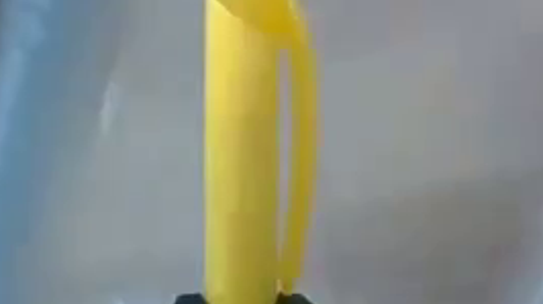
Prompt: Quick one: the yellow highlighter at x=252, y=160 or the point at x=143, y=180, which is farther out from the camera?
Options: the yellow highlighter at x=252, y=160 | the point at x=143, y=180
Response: the point at x=143, y=180

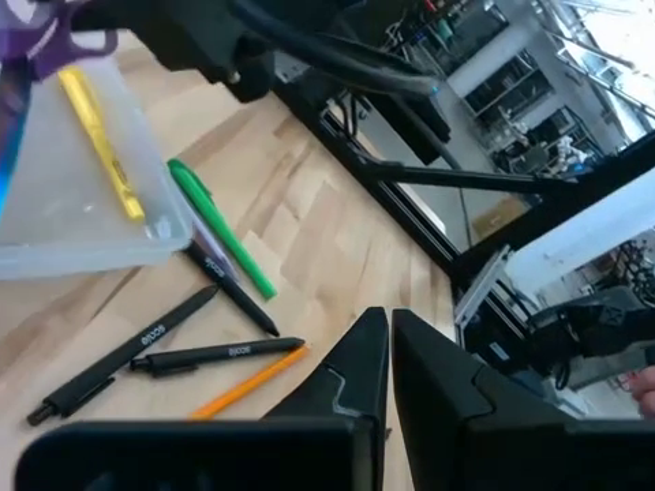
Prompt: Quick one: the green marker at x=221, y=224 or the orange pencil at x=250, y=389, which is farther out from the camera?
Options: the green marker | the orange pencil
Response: the green marker

